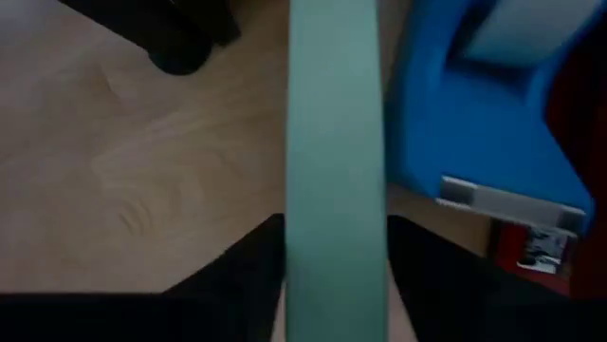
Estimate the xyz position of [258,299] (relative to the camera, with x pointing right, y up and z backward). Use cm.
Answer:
(-1.1, -2.8, -6.9)

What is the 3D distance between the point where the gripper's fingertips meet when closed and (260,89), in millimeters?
68

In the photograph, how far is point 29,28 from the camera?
138mm

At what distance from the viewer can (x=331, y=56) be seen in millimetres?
89

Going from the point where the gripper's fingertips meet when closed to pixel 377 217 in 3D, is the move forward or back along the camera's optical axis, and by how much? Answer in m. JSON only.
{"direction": "back", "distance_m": 0.027}

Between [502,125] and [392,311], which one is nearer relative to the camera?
[502,125]

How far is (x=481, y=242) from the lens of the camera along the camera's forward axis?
134mm

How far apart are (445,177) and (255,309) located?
0.184 ft

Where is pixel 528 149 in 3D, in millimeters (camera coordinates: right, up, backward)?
(59, 6, -81)

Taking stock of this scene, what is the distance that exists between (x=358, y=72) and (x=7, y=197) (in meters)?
0.17

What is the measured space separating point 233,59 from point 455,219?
120 mm

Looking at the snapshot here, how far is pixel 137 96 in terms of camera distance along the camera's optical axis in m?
0.14

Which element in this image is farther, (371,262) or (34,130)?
(34,130)

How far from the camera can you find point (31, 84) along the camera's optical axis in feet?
0.46

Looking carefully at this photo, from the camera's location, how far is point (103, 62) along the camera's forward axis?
13.7cm

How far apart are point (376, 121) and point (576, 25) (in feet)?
0.17

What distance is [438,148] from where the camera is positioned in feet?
0.27

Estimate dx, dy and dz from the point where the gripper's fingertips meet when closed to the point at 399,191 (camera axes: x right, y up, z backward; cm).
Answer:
(3.1, 1.1, -2.5)

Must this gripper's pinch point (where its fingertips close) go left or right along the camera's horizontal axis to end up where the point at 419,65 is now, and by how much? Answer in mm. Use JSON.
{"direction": "right", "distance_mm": 21}

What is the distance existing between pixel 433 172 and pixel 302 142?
0.04 m

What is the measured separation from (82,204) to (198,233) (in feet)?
0.19

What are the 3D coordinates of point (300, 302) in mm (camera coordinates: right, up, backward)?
(-1, -33, -80)

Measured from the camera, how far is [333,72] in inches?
3.49

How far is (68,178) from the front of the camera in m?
0.14

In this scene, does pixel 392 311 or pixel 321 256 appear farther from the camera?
pixel 392 311
